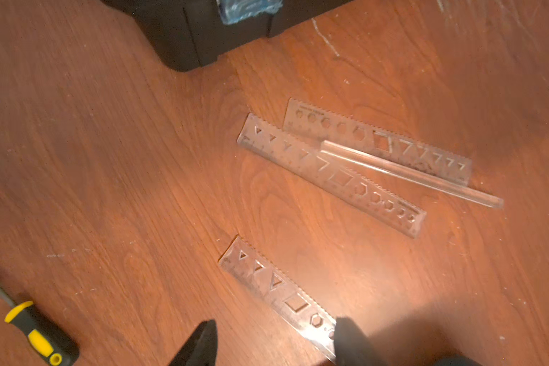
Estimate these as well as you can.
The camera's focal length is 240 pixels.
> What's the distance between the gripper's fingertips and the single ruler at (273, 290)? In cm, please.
14.7
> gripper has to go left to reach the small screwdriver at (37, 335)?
yes
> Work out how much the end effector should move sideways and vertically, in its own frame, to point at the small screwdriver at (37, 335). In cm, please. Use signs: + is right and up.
[-19.7, -10.0]
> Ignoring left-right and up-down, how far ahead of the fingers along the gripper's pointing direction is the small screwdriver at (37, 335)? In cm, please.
6.1
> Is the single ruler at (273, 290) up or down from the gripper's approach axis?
down
